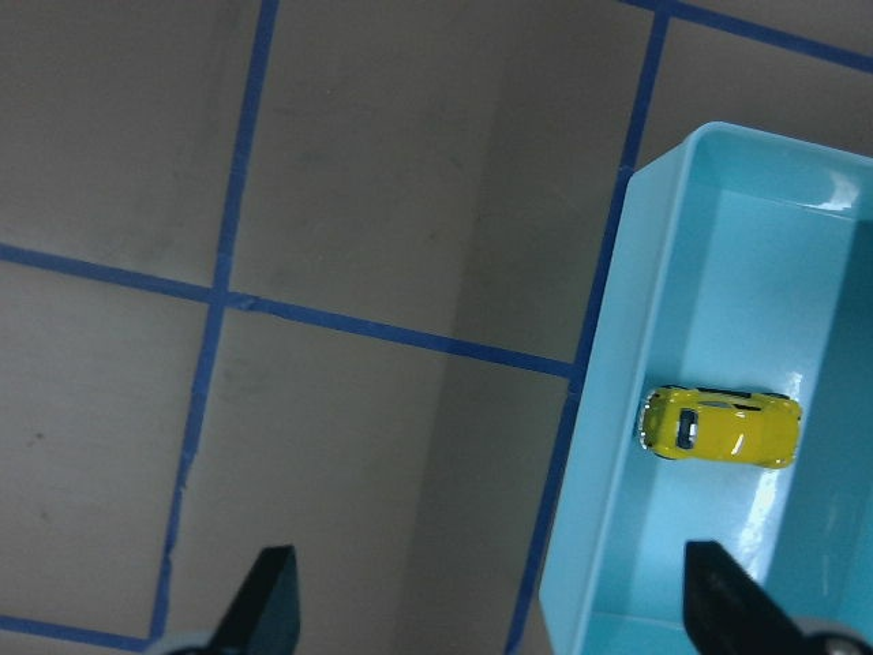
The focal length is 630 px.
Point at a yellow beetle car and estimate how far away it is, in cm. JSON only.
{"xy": [704, 423], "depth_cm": 39.6}
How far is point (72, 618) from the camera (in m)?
0.42
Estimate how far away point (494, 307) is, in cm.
41.5
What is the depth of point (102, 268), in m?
0.39
